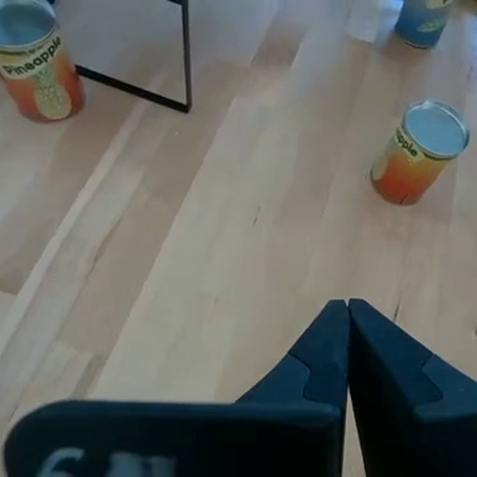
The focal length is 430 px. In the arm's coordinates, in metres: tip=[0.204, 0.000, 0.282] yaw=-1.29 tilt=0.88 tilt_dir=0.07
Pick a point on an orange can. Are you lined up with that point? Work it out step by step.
Orange can: pixel (15, 28)
Going straight down, the gripper lands at: (231, 429)
Offset right in the picture ≈ -0.220 m
Offset up in the picture ≈ 0.300 m
Picture right, in the arm's axes = (cos(yaw), sin(yaw)) = (cos(-1.29), sin(-1.29)) = (0.277, -0.961)
Picture up, in the arm's axes = (-sin(yaw), cos(yaw)) = (0.961, 0.277)
Move = offset right * picture right + offset up * picture up = -0.220 * (0.277, -0.961) + 0.300 * (0.961, 0.277) = (0.227, 0.295) m
Target = tip + move = (0.204, 0.000) + (0.227, 0.295) = (0.431, 0.295) m
Distance to move = sqrt(0.227^2 + 0.295^2) = 0.372 m
Lined up (within 0.02 m)? 0.372 >= 0.02, so no
